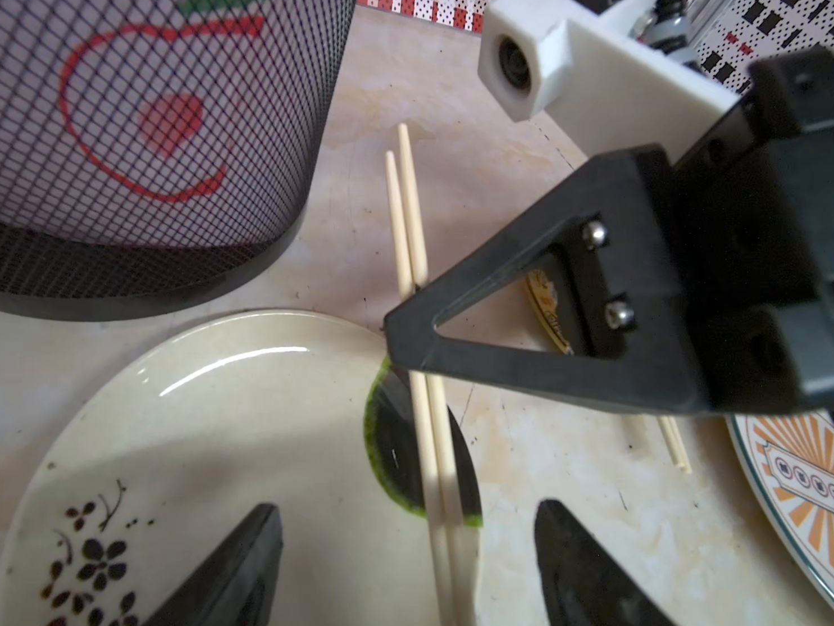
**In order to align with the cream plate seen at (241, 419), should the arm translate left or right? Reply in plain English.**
The cream plate seen at (241, 419)? left.

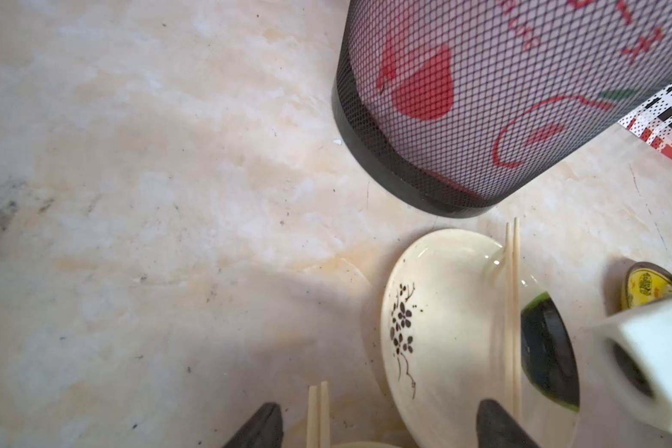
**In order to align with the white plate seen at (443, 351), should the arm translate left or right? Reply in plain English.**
The white plate seen at (443, 351)? right.

